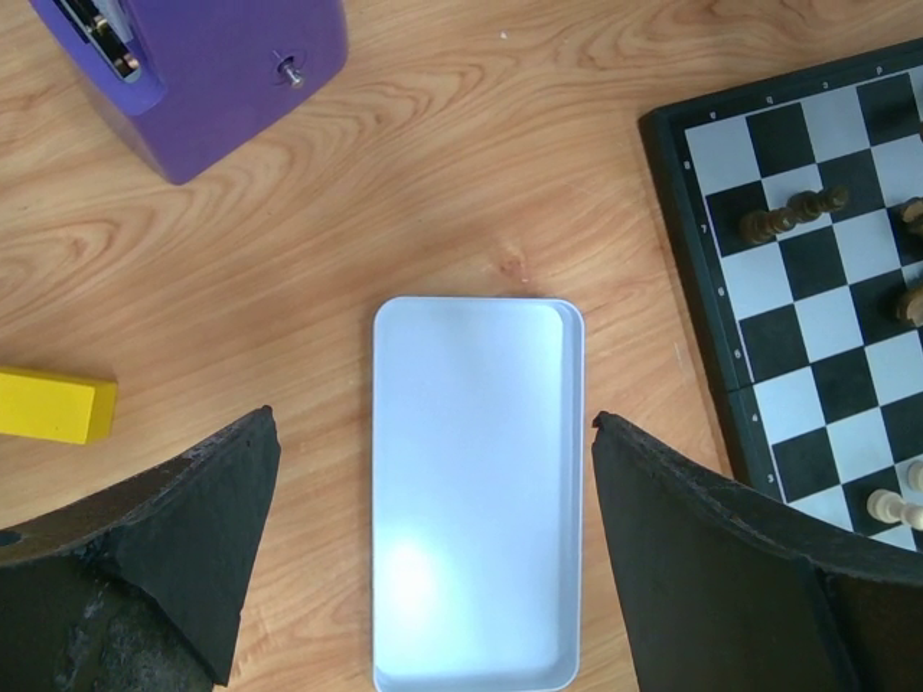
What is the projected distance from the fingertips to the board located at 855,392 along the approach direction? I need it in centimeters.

Approx. 10.2 centimeters.

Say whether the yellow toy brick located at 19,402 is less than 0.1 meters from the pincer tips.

Nope.

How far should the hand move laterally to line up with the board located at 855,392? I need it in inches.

8.3 inches right.

